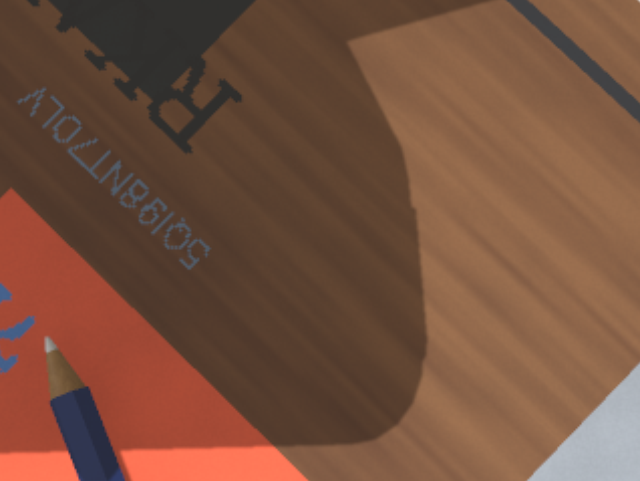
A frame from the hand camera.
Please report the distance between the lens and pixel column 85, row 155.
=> 20.6cm.
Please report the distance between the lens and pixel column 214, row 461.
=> 19.2cm.
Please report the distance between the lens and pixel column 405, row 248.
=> 19.9cm.
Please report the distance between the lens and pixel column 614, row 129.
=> 20.1cm.
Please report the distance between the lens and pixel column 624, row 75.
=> 20.3cm.
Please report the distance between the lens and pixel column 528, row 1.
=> 20.7cm.
